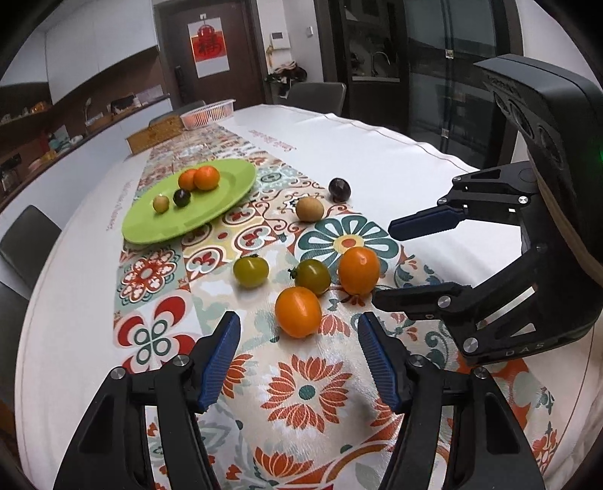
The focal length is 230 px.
> will need to grip the orange tomato seen at x=298, y=312, how wide is it
A) 5 centimeters
B) 3 centimeters
B) 3 centimeters
> what is distance between the orange tomato seen at x=298, y=312 and the dark fruit seen at x=340, y=189
A) 17 centimeters
B) 38 centimeters
C) 25 centimeters
A) 17 centimeters
> In terms of distance to the camera, which is greater: the orange tomato seen at x=298, y=312 or the green plate seen at x=143, y=227?
A) the green plate
B) the orange tomato
A) the green plate
